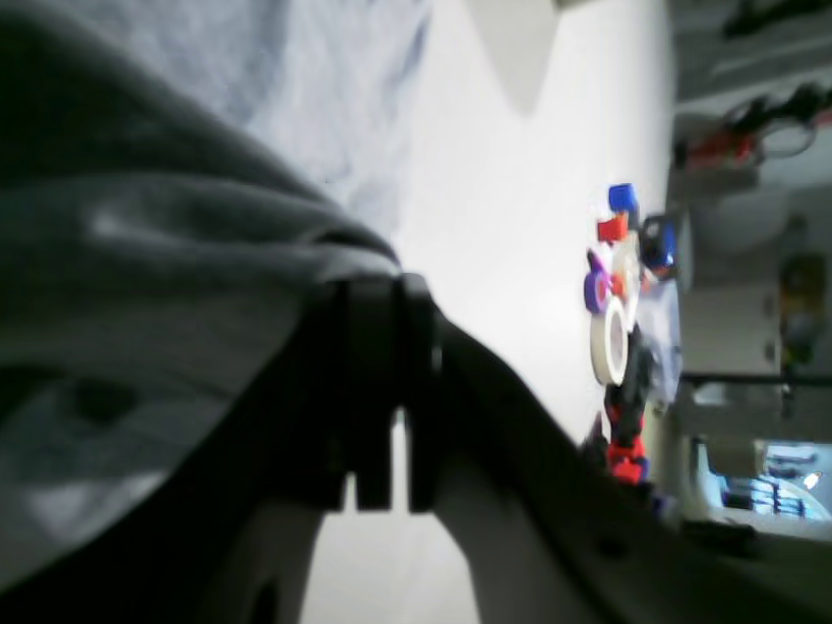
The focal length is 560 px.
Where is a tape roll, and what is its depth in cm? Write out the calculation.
Location: (609, 335)
Edges: (609, 301), (609, 384)
Size in the image = 384 - 301 = 83 px
Physical size ≈ 11.2 cm
Depth = focal length × physical size / size in the image = 560 × 11.2 / 83 = 75.6 cm
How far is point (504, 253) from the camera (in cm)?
50.7
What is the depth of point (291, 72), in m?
0.269
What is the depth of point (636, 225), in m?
0.910
